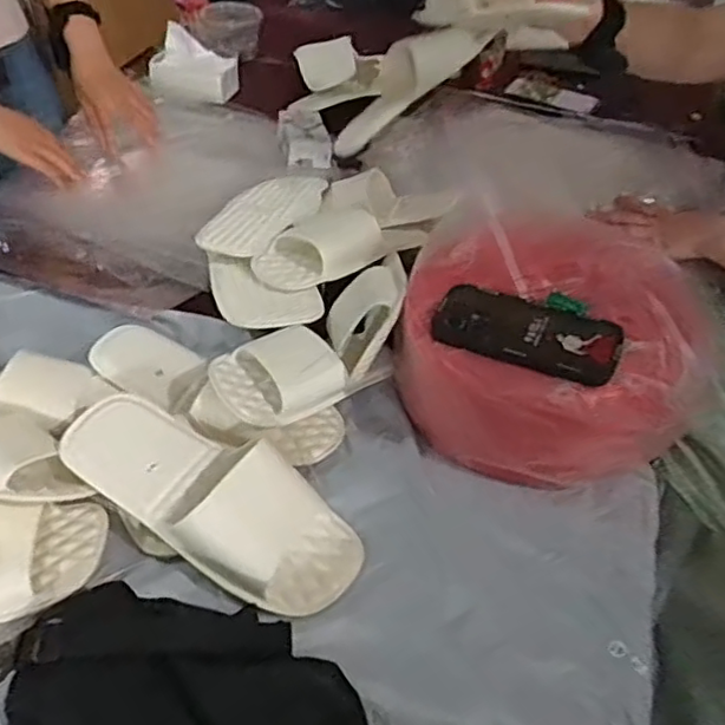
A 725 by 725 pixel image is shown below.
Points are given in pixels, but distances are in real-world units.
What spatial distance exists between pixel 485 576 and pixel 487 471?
0.380 ft

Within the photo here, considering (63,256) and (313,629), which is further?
(63,256)

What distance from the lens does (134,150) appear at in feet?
3.697

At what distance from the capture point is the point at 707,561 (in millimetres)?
807

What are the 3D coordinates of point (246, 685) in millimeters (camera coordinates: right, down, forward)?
(-76, 210, 476)

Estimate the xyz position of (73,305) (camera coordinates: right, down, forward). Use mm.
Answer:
(-340, -67, 863)

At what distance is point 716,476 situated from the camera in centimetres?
70.6

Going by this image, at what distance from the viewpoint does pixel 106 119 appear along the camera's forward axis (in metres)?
1.132

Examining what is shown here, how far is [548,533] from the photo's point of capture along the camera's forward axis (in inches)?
25.57

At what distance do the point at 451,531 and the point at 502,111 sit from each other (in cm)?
74.2

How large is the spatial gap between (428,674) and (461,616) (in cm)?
5.5

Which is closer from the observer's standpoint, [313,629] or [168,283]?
[313,629]

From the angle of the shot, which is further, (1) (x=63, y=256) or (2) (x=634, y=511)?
(1) (x=63, y=256)

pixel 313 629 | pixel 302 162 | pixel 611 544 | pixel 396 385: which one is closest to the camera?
pixel 313 629

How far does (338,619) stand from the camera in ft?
1.901

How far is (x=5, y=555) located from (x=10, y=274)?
0.450 meters

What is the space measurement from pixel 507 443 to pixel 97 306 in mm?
500

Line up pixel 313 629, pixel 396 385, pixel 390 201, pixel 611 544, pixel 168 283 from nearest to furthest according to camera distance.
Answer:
1. pixel 313 629
2. pixel 611 544
3. pixel 396 385
4. pixel 168 283
5. pixel 390 201

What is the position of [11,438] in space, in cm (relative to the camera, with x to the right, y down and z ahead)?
(-30.3, 6.6, 63.3)

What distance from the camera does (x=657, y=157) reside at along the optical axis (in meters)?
1.059

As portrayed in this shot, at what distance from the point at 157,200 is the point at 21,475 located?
1.650 feet

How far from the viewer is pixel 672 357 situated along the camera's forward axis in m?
0.624

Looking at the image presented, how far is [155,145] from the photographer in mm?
1132
